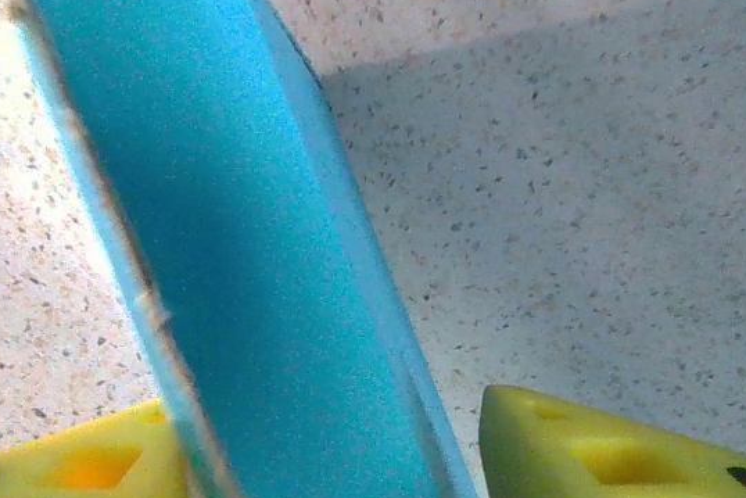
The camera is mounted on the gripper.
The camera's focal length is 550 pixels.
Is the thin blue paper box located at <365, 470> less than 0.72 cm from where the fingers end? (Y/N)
N.
